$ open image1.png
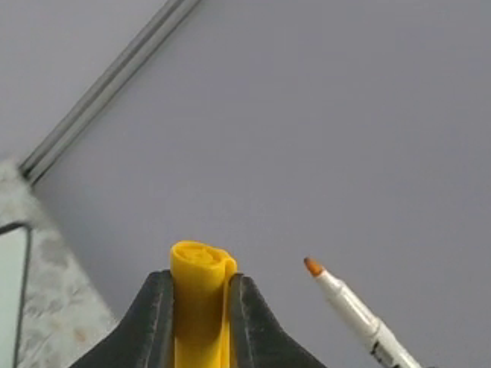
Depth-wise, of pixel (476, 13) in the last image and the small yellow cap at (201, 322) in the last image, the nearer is the small yellow cap at (201, 322) in the last image.
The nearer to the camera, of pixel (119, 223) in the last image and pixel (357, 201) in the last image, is pixel (357, 201) in the last image.
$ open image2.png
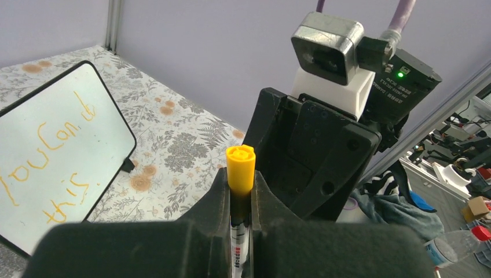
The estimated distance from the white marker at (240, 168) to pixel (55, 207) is 41 centimetres.
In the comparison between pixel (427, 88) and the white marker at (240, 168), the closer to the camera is the white marker at (240, 168).
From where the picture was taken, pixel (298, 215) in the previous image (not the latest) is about 88 centimetres away.
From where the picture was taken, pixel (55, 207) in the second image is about 38 centimetres away.
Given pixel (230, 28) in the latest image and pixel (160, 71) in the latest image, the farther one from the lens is pixel (160, 71) in the latest image.
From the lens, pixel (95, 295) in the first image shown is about 91 centimetres away.
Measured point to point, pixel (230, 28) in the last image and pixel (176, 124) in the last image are 33 centimetres apart.
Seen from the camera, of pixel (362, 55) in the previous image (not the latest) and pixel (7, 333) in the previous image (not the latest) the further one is pixel (362, 55) in the previous image (not the latest).
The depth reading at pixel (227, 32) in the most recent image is 76 centimetres.
